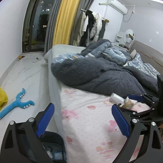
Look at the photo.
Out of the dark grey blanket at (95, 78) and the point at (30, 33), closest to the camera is the dark grey blanket at (95, 78).
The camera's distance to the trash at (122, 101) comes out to 28.1 centimetres.
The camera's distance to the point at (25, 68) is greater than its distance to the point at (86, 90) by 81.4 centimetres.
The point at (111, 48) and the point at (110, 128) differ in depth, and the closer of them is the point at (110, 128).
